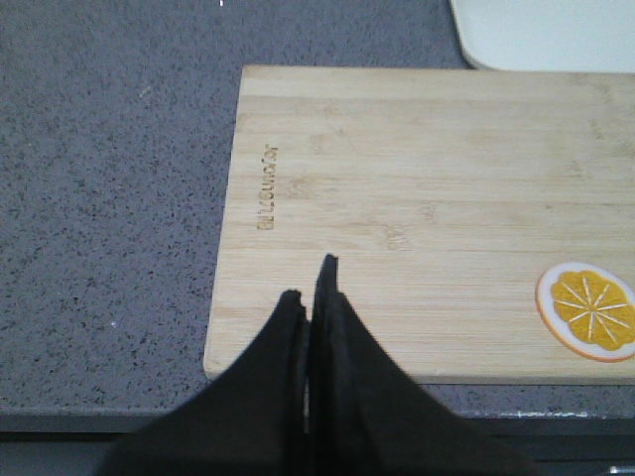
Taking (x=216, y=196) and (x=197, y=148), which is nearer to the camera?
(x=216, y=196)

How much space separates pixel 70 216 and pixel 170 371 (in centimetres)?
12.9

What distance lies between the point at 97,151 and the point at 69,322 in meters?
0.133

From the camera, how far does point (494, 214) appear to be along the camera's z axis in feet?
1.012

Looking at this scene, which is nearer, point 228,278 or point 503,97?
point 228,278

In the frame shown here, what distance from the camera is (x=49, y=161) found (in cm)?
34.6

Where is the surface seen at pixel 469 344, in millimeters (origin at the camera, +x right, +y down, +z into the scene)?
(80, 68, 258)

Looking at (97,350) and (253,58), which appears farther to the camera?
(253,58)

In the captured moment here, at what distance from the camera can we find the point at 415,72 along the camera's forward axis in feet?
1.271

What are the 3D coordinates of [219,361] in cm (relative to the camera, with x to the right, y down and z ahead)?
(-5.0, 7.4, 24.7)

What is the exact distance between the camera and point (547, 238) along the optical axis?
0.299 meters

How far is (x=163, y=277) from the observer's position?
0.963ft

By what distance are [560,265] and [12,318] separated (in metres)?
0.314

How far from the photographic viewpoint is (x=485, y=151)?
0.341m

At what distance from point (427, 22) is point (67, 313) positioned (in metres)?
0.384

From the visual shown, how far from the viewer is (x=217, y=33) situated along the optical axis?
44.0 cm

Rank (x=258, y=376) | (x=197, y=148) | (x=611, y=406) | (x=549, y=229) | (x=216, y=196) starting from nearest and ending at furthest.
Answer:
1. (x=258, y=376)
2. (x=611, y=406)
3. (x=549, y=229)
4. (x=216, y=196)
5. (x=197, y=148)

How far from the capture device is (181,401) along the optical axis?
0.251 metres

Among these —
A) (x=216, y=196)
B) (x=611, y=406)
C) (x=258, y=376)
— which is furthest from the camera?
(x=216, y=196)

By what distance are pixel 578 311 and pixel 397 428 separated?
0.795 ft

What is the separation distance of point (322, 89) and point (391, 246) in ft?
0.482

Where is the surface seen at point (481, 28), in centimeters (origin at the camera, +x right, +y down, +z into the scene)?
(15.1, -17.3, 45.3)

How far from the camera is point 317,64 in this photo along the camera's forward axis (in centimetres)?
41.8
